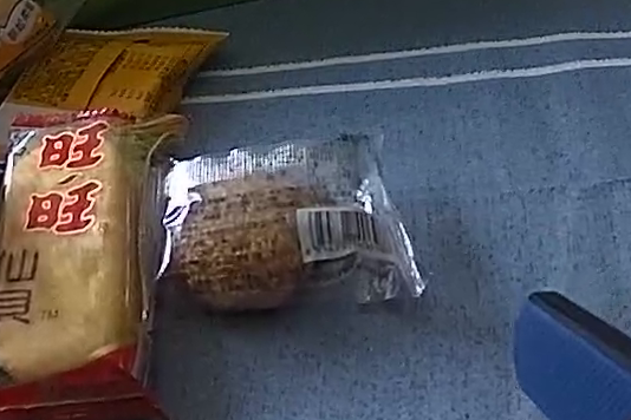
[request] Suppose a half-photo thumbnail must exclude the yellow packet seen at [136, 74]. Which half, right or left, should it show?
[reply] right
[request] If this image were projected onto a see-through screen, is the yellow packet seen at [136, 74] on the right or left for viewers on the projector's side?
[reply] left
